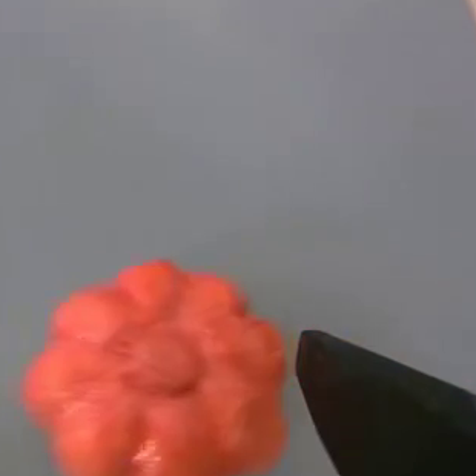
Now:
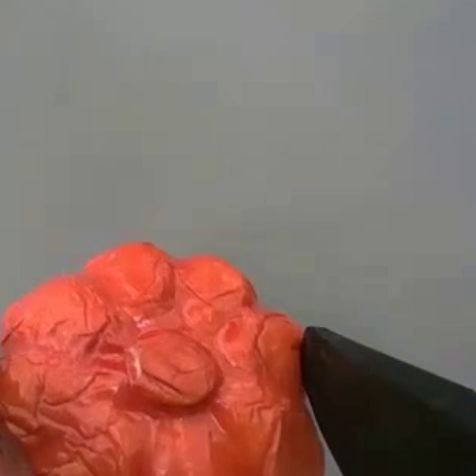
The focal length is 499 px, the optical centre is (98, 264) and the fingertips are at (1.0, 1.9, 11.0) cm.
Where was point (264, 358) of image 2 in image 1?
[243, 356]
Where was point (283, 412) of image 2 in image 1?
[253, 397]
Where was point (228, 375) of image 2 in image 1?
[210, 368]
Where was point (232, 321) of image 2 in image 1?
[220, 327]
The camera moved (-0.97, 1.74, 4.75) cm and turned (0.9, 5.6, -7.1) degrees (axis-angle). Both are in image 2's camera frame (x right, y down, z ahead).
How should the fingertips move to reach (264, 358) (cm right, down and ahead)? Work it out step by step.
Match in image 1: (243, 356)
Lens distortion: small
Corrected for the turn = (243, 356) rotated by (-0.9, -5.6, 7.1) degrees = (179, 376)
Disparity in x = 179 - 264 = -85 px
Pixels from centre = 179 - 98 = 81 px
Depth = (focal length · move right - pixels from centre · move ahead) / disparity = (499 · (-0.97) - 81 · 4.75) / (-85) = (-484.03 - 384.75) / (-85) = -868.78 / (-85) = 10.2 cm
Right of the camera = (x - centre x) · depth / focal length = (264 - 98) · 10.2 / 499 = 3.4 cm
Down from the camera = (y - centre y) · depth / focal length = (358 - 264) · 10.2 / 499 = 1.9 cm
Offset = (right, down, depth) - fingertips = (3.4, 1.9, 10.2) - (1.0, 1.9, 11.0) = (2.4, 0.0, -0.8) cm
Would the fingertips close on that exact spot? maybe
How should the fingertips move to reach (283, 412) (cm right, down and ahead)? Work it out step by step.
Match in image 1: (253, 397)
Lens distortion: small
Corrected for the turn = (253, 397) rotated by (-0.9, -5.6, 7.1) degrees = (184, 417)
Disparity in x = 184 - 283 = -99 px
Pixels from centre = 184 - 98 = 86 px
Depth = (focal length · move right - pixels from centre · move ahead) / disparity = (499 · (-0.97) - 86 · 4.75) / (-99) = (-484.03 - 408.5) / (-99) = -892.53 / (-99) = 9.0 cm
Right of the camera = (x - centre x) · depth / focal length = (283 - 98) · 9.0 / 499 = 3.3 cm
Down from the camera = (y - centre y) · depth / focal length = (412 - 264) · 9.0 / 499 = 2.7 cm
Offset = (right, down, depth) - fingertips = (3.3, 2.7, 9.0) - (1.0, 1.9, 11.0) = (2.3, 0.8, -2.0) cm
Would the fingertips close on that exact spot? maybe
